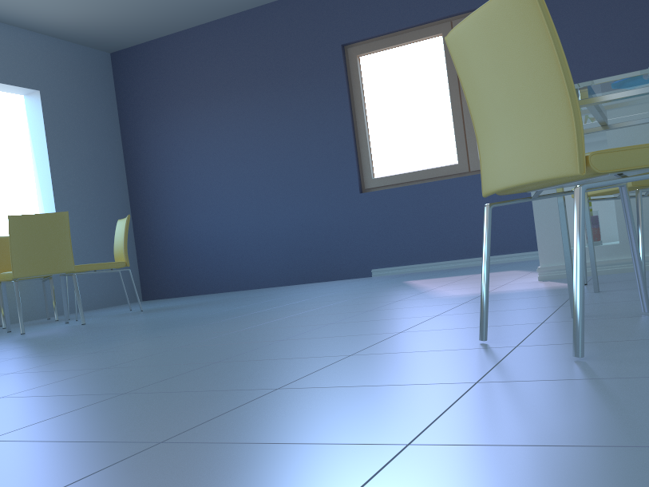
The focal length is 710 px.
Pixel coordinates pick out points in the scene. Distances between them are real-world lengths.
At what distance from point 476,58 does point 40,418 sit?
1.14 m

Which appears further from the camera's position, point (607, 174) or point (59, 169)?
point (59, 169)

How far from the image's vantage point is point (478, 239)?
5.59 metres

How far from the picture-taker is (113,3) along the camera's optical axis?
19.2 feet

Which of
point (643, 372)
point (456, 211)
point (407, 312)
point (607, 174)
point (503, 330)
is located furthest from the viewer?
point (456, 211)

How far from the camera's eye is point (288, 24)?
6234mm

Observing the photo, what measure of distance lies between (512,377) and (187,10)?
5723 mm

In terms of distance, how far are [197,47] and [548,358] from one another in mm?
5926

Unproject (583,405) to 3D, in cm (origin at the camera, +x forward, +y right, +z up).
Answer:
(95, 35, -22)

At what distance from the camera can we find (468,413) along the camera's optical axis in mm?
991

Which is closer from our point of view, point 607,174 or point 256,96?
point 607,174

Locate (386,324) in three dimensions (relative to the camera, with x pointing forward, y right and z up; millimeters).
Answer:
(2239, 197, -257)

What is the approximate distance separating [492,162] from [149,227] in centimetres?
583

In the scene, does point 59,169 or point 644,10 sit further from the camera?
point 59,169

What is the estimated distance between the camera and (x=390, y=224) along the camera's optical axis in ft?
19.4

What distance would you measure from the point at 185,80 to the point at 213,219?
4.43 ft

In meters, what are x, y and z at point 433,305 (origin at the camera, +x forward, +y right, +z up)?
(2.69, 0.42, -0.24)

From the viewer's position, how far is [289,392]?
131 cm

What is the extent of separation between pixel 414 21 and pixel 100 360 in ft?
14.3

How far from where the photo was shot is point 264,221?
642 cm

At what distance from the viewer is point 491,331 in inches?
70.1

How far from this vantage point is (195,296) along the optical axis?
21.6 ft

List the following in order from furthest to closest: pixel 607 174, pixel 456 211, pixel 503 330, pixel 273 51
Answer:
pixel 273 51 > pixel 456 211 > pixel 503 330 > pixel 607 174
